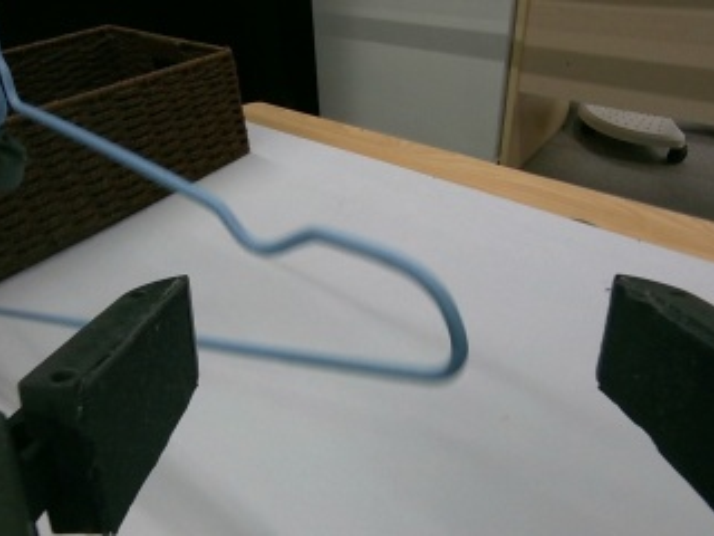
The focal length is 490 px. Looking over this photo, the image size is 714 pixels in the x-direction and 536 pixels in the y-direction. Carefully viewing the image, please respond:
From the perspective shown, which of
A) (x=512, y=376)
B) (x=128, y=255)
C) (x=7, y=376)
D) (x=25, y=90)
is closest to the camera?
(x=512, y=376)

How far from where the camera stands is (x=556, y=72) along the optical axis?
4.444 ft

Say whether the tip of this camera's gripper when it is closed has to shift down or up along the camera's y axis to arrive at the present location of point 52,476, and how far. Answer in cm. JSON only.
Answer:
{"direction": "down", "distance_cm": 2.1}

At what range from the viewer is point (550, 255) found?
0.393 metres

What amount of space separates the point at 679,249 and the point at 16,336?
0.545 meters

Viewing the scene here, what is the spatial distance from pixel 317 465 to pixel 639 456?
0.172 m

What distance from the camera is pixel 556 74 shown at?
53.53 inches

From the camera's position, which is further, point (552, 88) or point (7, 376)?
point (552, 88)

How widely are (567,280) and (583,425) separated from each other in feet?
0.421

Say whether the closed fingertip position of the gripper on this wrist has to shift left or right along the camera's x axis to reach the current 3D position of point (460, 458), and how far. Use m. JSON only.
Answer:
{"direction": "right", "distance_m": 0.048}

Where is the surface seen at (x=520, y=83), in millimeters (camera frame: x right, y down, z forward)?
(487, -547, 1436)

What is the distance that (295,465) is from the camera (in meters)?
0.268

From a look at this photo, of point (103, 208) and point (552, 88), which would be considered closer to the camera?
point (103, 208)

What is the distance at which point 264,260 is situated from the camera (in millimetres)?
418

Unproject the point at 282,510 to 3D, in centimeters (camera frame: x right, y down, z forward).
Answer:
(-3.8, 12.5, 24.9)

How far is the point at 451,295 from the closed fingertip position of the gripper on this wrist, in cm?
26.2

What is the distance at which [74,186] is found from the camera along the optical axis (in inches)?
17.08

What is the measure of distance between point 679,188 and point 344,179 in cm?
143.8

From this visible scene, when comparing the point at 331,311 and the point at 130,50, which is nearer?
the point at 331,311

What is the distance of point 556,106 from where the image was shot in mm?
1775

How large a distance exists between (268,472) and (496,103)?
144.5 centimetres

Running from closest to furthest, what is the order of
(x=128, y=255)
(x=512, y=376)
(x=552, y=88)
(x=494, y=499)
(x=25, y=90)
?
(x=494, y=499), (x=512, y=376), (x=128, y=255), (x=25, y=90), (x=552, y=88)

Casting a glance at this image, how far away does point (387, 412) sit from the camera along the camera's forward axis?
0.290 m

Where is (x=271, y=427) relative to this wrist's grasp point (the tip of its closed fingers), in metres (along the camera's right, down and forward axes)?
(-0.059, 0.088, 0.176)

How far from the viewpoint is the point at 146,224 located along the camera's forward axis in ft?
1.562

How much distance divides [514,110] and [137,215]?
1.287 m

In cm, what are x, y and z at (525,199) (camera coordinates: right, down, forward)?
(17.1, -6.9, 49.4)
